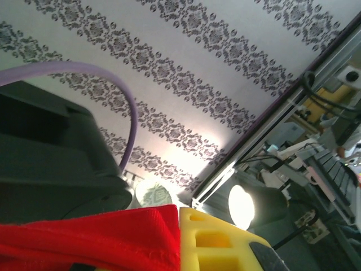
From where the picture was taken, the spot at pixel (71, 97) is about 591 millimeters away.
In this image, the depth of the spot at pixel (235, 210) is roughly 660 millimeters.
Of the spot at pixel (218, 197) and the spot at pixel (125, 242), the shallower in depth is the spot at pixel (125, 242).
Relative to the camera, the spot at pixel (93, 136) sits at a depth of 178 millimeters.
